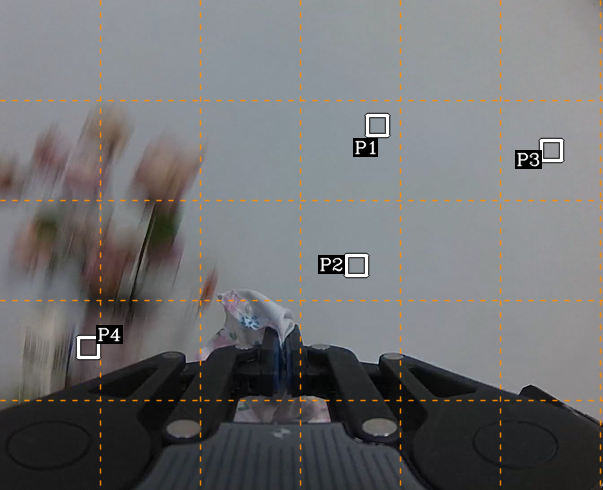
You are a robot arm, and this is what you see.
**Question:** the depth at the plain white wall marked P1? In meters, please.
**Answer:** 0.564 metres.

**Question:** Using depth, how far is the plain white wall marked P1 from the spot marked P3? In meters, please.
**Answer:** 0.416 metres.

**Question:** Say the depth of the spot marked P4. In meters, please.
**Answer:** 0.491 metres.

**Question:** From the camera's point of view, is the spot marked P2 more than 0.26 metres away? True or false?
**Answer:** True.

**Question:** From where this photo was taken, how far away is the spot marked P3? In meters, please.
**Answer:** 0.563 metres.

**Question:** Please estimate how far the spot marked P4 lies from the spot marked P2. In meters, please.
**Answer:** 0.517 metres.

